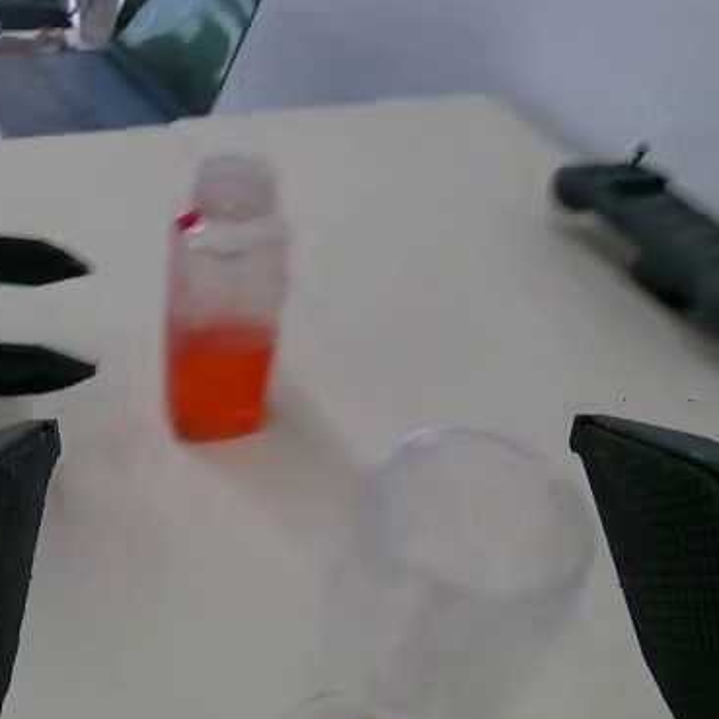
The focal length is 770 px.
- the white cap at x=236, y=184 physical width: 39 millimeters.
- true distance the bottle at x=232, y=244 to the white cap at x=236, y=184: 30 millimeters.
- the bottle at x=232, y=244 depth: 364 millimeters.
